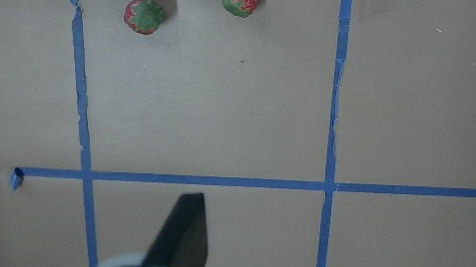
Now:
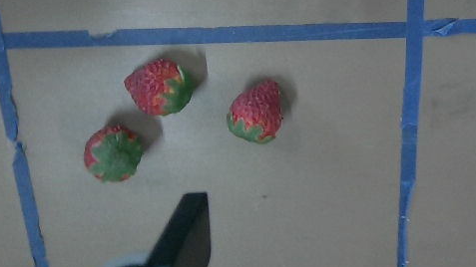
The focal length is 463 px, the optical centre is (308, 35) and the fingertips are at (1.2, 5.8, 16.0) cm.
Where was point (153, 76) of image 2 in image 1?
out of view
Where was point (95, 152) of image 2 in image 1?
[133, 9]
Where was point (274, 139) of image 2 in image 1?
[251, 14]
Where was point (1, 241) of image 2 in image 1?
[56, 78]
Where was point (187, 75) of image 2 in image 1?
out of view
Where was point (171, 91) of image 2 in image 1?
out of view
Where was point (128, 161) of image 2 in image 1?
[154, 18]
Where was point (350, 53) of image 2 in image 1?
out of view
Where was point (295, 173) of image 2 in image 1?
[265, 45]
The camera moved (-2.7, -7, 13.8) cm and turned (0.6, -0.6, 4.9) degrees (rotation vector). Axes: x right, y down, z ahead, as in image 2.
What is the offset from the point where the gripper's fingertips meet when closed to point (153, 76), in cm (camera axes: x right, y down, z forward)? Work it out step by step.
In image 1: out of view, so can't triangulate
Depth ≈ 25.0 cm
Right of the camera = (x - centre x) * depth / focal length = (153 - 308) * 25.0 / 463 = -8.4 cm
Down from the camera = (y - centre y) * depth / focal length = (76 - 35) * 25.0 / 463 = 2.2 cm
Offset = (right, down, depth) - fingertips = (-8.4, 2.2, 25.0) - (1.2, 5.8, 16.0) = (-9.6, -3.6, 9.0) cm
Between the fingers? no
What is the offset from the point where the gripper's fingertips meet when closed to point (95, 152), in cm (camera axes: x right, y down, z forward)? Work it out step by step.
In image 1: (133, 9)
Lens distortion: small
Corrected for the turn = (133, 9) rotated by (-0.6, 0.6, -4.9) degrees = (137, 29)
Shift in y = 29 - 152 = -123 px
Pixels from centre = 29 - 35 = -6 px
Depth = (focal length * move down - pixels from centre * move ahead) / shift = (463 * (-7) - (-6) * 13.8) / (-123) = (-3241 - (-82.8)) / (-123) = -3158.2 / (-123) = 25.7 cm
Right of the camera = (x - centre x) * depth / focal length = (95 - 308) * 25.7 / 463 = -11.8 cm
Down from the camera = (y - centre y) * depth / focal length = (152 - 35) * 25.7 / 463 = 6.5 cm
Offset = (right, down, depth) - fingertips = (-11.8, 6.5, 25.7) - (1.2, 5.8, 16.0) = (-13.0, 0.7, 9.7) cm
Between the fingers? no
